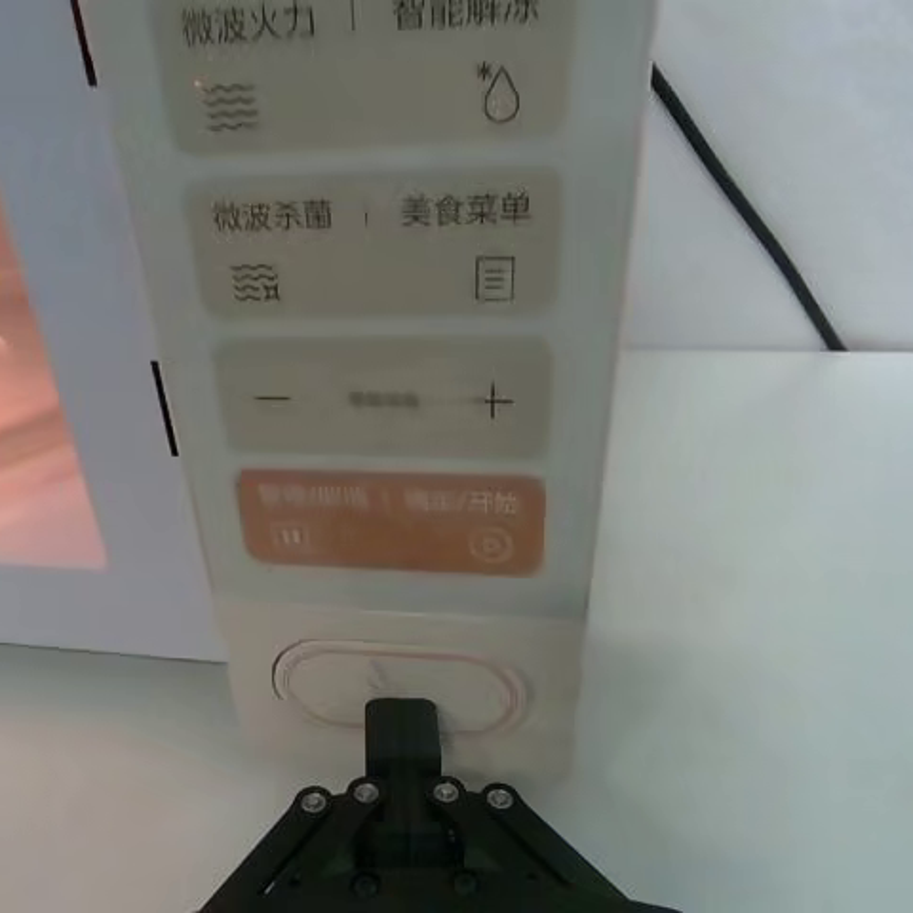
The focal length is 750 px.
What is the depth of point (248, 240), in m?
0.12
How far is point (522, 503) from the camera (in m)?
0.14
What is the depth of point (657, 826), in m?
0.19
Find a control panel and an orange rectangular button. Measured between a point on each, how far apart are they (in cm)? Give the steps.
Control panel: pixel (383, 284), depth ≈ 12.3 cm
Orange rectangular button: pixel (390, 524), depth ≈ 14.9 cm
Gap across the image ≈ 4.2 cm
Depth gap = 14.9 - 12.3 = 2.6 cm
Total distance = √(gap across the image² + depth gap²) = √(4.2² + 2.6²) = 4.9 cm
